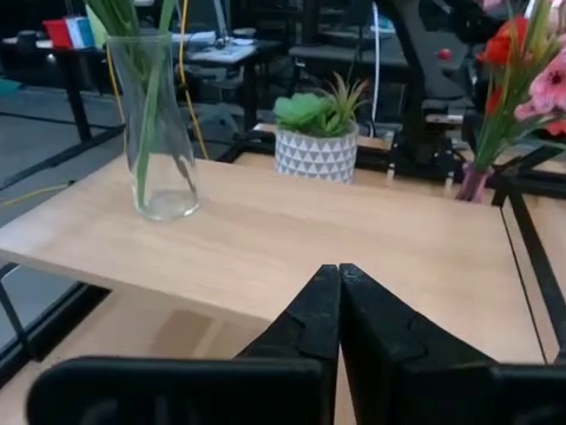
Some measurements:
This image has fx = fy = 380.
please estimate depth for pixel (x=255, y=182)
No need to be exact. Somewhere near 15 inches.
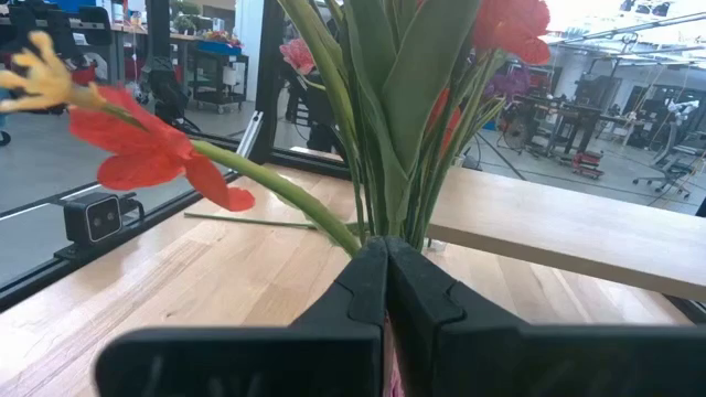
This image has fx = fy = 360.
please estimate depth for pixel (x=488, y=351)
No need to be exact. Somewhere near 2 inches.
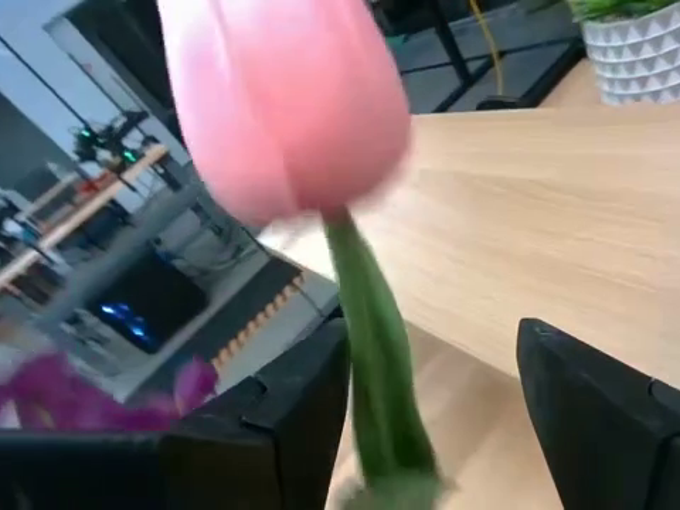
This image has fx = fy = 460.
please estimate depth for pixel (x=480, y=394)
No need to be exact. Somewhere near 14 inches.
